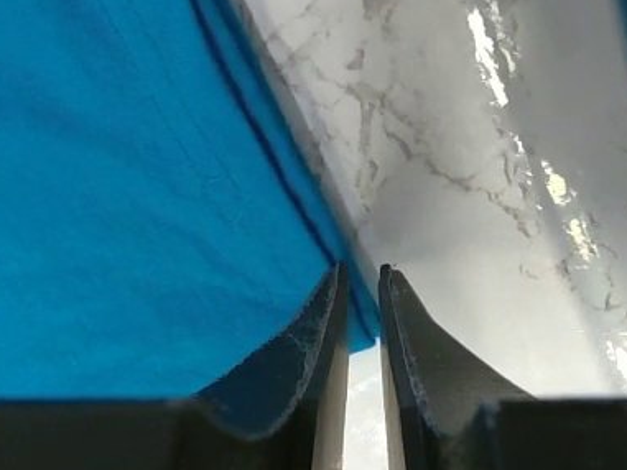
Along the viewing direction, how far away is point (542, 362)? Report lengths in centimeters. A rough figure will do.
The depth is 17 centimeters.
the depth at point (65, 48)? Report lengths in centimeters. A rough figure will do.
Maybe 14 centimeters.
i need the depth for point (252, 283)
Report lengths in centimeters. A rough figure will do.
16 centimeters, roughly.
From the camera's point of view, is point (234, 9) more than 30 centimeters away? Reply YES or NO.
NO
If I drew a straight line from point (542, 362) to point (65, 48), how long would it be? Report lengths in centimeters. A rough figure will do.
About 14 centimeters apart.
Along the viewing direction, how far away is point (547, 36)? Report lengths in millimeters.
Roughly 132 millimeters.
